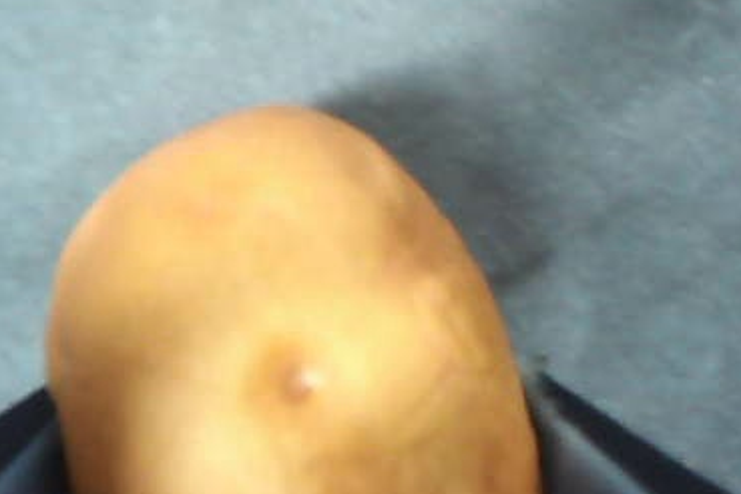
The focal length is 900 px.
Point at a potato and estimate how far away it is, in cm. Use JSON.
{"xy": [296, 428], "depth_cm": 8.9}
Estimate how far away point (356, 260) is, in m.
0.097
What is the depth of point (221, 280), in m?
0.095
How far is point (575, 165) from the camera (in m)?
0.143
